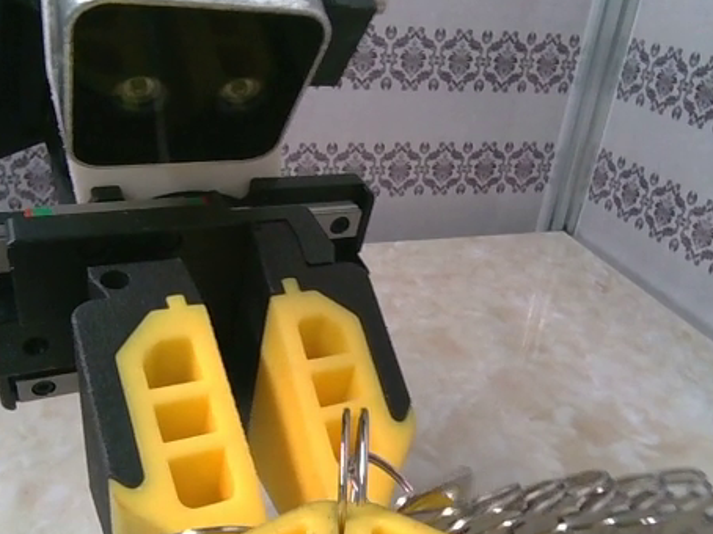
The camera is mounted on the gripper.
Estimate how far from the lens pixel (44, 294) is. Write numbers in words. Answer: fourteen centimetres
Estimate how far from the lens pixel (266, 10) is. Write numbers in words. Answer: ten centimetres
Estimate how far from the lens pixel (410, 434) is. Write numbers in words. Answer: thirteen centimetres
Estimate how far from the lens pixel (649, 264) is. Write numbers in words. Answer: seventy-four centimetres
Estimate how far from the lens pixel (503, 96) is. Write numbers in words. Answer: seventy-nine centimetres
